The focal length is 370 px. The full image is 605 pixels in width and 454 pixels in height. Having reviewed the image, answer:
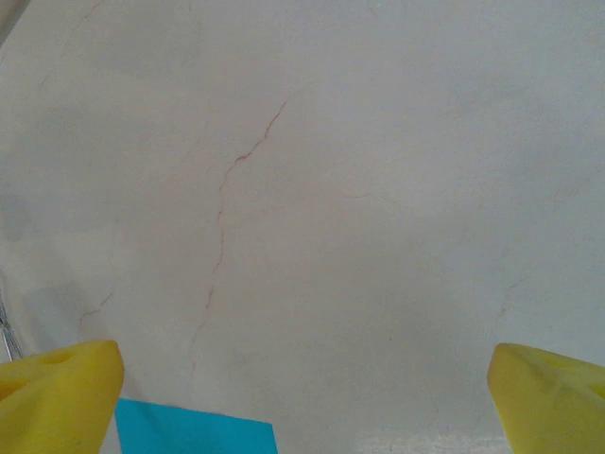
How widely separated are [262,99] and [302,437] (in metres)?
0.210

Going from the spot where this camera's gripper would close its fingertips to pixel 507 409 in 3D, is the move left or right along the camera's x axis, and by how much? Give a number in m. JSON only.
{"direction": "right", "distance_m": 0.048}

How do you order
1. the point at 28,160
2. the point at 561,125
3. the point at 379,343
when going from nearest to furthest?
the point at 561,125 < the point at 379,343 < the point at 28,160

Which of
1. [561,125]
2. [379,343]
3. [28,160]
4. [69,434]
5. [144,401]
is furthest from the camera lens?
[28,160]

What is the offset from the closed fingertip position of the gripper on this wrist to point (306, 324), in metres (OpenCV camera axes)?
(0.002, 0.025, 0.128)

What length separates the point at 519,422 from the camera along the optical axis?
83 millimetres

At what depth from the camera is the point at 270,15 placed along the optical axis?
20.9 cm

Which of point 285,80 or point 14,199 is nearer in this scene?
point 285,80

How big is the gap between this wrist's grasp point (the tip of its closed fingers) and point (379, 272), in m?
0.108

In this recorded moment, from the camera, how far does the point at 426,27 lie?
0.168 m

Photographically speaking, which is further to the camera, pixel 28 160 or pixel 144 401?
pixel 28 160

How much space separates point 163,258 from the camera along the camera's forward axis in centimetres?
28.4

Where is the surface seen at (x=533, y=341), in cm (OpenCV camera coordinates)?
(10.1, 5.0, 16.0)

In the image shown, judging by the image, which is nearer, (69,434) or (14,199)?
(69,434)

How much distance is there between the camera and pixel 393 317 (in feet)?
0.631

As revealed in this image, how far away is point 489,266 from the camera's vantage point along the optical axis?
166 mm

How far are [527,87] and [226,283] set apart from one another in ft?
0.655

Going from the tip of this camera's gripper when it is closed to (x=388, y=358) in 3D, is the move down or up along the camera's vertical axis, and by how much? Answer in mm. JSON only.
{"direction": "down", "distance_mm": 36}

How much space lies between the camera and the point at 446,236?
0.571 feet

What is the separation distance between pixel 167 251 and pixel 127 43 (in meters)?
0.159

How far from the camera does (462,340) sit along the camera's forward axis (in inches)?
6.91

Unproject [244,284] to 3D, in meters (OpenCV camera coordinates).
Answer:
(-0.037, 0.038, 0.244)

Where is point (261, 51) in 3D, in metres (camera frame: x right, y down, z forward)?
(-0.023, -0.102, 0.216)

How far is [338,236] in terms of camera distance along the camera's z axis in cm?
20.4

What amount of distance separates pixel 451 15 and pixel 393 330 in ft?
0.496

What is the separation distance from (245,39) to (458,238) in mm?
165

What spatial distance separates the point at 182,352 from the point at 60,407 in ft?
0.740
